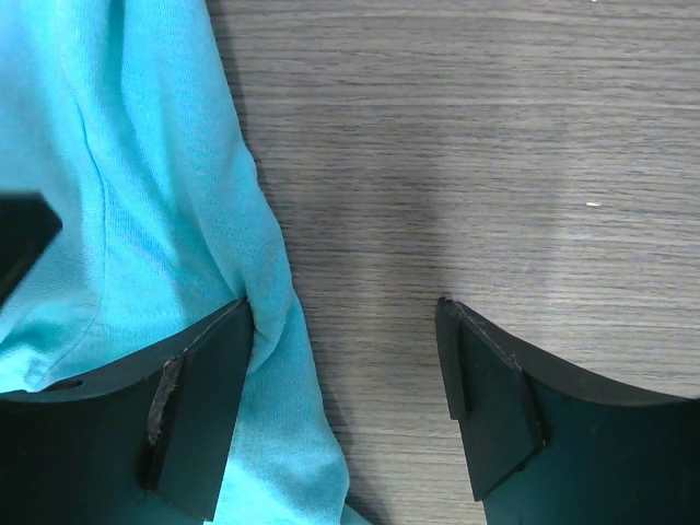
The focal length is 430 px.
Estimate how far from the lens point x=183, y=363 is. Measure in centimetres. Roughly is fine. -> 9 cm
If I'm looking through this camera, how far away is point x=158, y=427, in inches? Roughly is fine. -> 3 in
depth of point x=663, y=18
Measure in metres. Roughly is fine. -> 0.13 m
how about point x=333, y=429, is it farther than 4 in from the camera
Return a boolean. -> true
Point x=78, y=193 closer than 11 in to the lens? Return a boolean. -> true
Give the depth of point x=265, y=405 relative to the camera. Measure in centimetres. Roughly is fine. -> 14 cm
